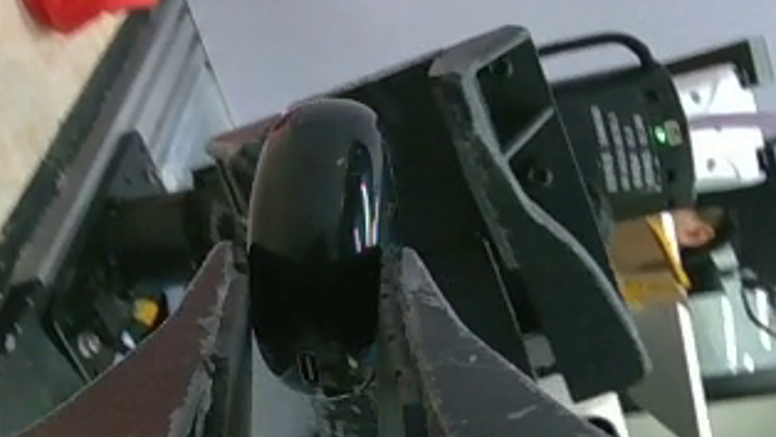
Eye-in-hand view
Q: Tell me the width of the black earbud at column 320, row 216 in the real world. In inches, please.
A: 0.8 in or so.
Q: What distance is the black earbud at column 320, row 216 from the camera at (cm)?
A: Its depth is about 14.1 cm.
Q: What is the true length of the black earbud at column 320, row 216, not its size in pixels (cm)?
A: It's about 4.6 cm long.
